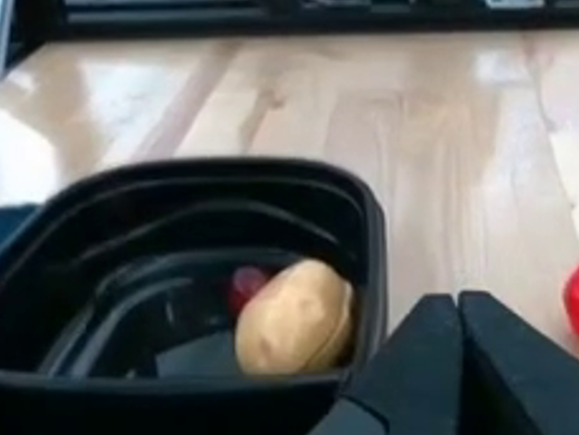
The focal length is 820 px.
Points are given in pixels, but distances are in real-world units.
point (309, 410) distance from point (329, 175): 12.9 cm
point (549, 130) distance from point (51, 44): 43.7 cm
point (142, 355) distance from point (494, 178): 22.0 cm
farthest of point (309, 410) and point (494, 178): point (494, 178)
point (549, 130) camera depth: 49.7 cm
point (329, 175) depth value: 37.5 cm
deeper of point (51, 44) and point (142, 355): point (51, 44)
